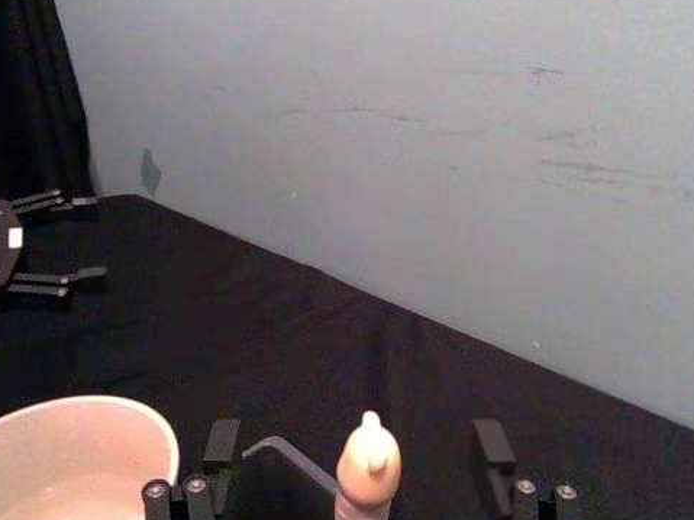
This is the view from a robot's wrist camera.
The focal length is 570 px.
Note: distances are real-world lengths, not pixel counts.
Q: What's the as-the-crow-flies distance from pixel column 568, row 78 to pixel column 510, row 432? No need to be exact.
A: ~23cm.
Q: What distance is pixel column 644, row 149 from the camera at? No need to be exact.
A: ~35cm.
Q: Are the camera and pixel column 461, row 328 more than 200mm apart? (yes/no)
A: Yes.
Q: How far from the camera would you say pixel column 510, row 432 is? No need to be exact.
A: ~38cm.
